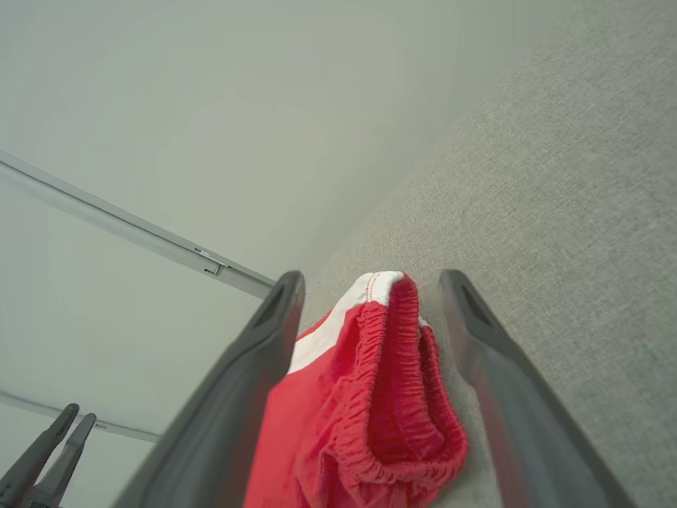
Operator: Point <502, 358> closer than 5 centimetres to the lens? Answer in JSON.
Robot: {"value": false}
Operator: From the camera, how far is point <285, 81>? Use cm. Answer in JSON.
Robot: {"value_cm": 56.4}
Operator: Work out how far point <434, 382> is from the camera's viewpoint. Use cm. Answer in JSON.
Robot: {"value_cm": 16.5}
Operator: Let me know the depth of point <496, 258>. Use cm. Answer in JSON.
Robot: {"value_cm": 19.3}
Operator: How far away does point <635, 192> sit from the point where this was shot? Use cm. Answer in JSON.
Robot: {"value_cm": 14.4}
Operator: How far does the camera sit from point <579, 231>? Use cm. Answer in JSON.
Robot: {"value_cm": 15.9}
